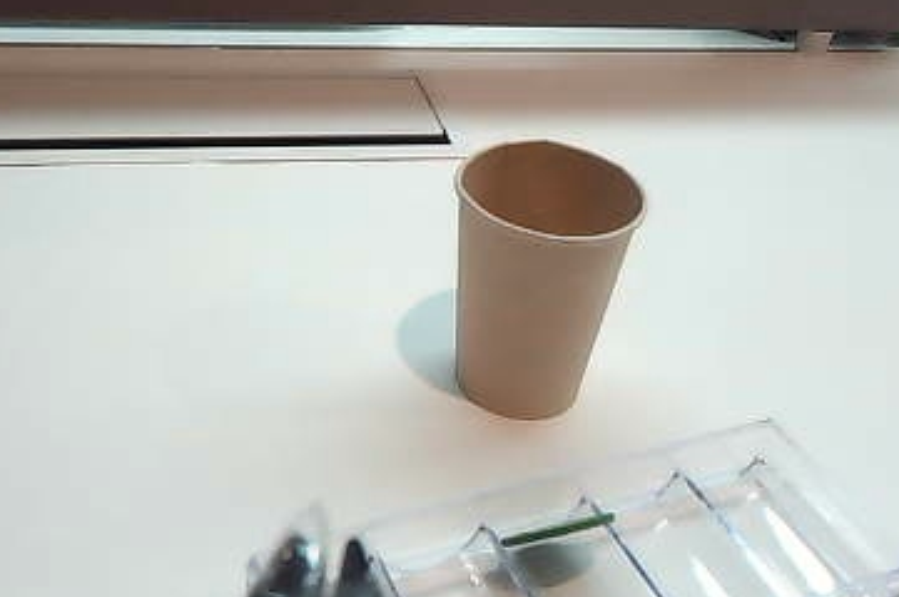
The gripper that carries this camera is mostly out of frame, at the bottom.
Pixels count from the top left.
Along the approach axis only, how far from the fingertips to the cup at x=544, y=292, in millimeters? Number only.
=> 265
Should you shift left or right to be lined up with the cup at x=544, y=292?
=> right
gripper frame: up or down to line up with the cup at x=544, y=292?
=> down
